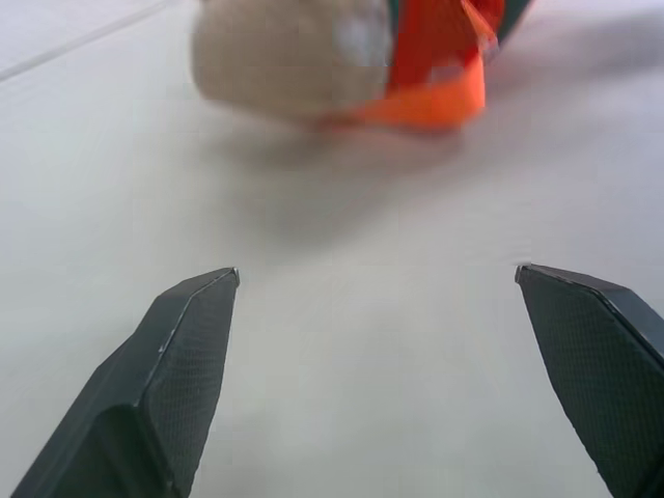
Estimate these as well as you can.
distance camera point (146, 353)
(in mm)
63mm.
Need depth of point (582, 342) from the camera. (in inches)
3.0in.
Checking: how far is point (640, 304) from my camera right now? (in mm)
70mm.
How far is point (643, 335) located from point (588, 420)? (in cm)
2.1cm.
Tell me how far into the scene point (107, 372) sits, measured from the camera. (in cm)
6.1cm.
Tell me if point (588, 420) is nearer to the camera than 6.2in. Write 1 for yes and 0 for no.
1
